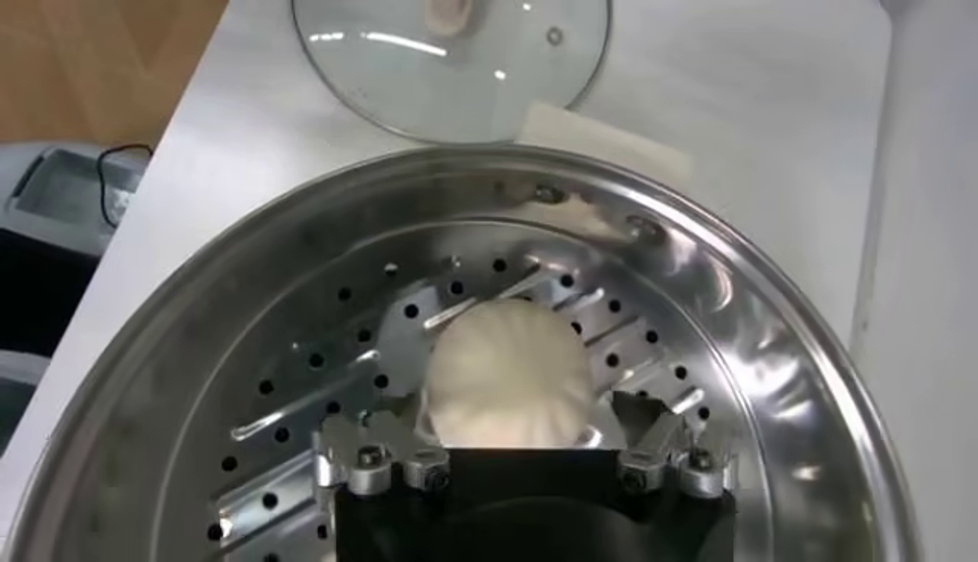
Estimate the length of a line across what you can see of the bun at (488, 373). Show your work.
Actual size: about 7.9 cm
Opposite edges: (427, 373), (592, 373)
Size in pixels = 592 - 427 = 165 px
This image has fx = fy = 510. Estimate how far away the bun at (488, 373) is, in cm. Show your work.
Distance = focal length * actual size / size in pixels = 510 * 7.9 / 165 = 24.4 cm
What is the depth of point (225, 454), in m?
0.22
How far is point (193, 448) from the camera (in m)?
0.21
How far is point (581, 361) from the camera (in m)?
0.24
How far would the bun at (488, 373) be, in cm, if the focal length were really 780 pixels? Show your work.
Distance = focal length * actual size / size in pixels = 780 * 7.9 / 165 = 37.3 cm
